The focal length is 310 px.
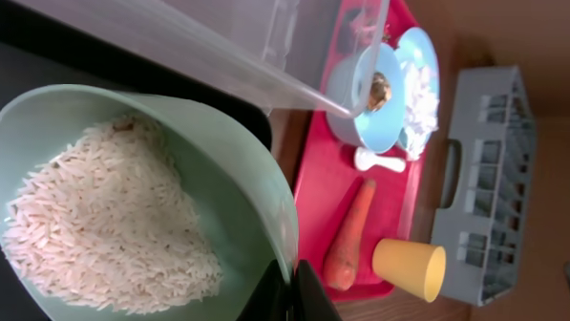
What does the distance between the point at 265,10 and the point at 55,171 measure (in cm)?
21.2

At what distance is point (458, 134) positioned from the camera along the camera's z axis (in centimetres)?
63.9

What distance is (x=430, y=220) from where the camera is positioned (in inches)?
24.11

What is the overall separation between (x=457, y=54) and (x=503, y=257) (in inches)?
24.92

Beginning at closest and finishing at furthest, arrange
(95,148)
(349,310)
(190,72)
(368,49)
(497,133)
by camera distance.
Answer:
(95,148), (190,72), (368,49), (349,310), (497,133)

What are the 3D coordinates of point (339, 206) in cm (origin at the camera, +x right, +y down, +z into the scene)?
(6.7, 5.7, 37.9)

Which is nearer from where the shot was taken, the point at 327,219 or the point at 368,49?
the point at 368,49

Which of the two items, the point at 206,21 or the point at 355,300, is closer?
the point at 206,21

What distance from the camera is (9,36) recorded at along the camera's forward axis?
0.520ft

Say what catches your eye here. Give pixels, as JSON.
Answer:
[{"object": "pale blue bowl", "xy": [230, 169]}]

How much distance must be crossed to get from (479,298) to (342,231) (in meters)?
0.38

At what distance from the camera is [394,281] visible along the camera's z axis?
16.47 inches

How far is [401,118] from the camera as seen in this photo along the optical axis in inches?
14.89

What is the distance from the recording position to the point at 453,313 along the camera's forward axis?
79.1 cm

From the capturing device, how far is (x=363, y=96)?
8.22 inches

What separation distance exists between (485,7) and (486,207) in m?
0.37

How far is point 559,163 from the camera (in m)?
0.88

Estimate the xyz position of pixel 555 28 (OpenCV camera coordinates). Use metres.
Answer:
(0.498, -0.244, 0.556)
